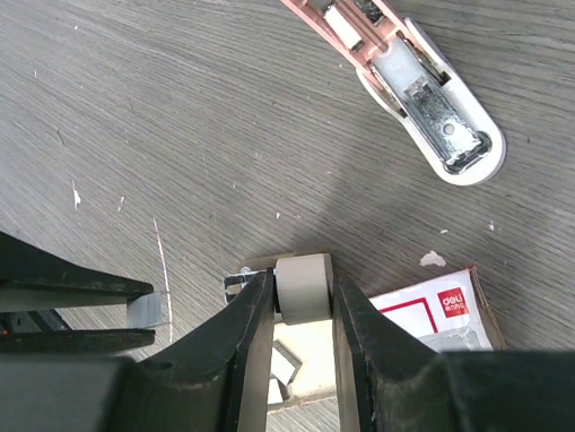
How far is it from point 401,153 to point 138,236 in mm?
190

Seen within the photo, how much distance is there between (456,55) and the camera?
0.17 m

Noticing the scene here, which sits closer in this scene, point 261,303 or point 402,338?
point 402,338

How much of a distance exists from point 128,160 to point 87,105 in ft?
0.22

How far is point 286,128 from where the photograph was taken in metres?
0.23

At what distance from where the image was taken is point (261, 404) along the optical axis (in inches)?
4.31

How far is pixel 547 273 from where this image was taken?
0.505 ft

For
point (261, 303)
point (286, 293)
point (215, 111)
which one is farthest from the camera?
point (215, 111)

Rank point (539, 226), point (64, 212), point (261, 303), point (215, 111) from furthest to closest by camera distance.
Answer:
1. point (64, 212)
2. point (215, 111)
3. point (539, 226)
4. point (261, 303)

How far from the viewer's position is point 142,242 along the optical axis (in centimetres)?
29.8

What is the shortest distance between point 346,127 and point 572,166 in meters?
0.09

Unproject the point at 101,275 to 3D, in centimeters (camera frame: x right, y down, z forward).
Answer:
(-6.8, 2.2, 16.6)

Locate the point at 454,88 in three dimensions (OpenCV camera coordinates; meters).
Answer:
(0.063, -0.048, 0.165)

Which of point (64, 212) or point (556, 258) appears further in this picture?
point (64, 212)

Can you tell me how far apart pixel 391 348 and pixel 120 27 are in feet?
1.00

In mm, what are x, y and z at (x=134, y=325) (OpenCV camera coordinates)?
(-60, 43, 177)

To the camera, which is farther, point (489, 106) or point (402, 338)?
point (489, 106)

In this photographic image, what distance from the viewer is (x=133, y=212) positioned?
0.30m

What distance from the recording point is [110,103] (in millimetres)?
319

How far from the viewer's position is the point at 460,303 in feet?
0.53

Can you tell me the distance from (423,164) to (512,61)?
0.05m

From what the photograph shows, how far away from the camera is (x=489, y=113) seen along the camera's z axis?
16.6 centimetres

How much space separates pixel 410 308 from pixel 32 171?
354 mm
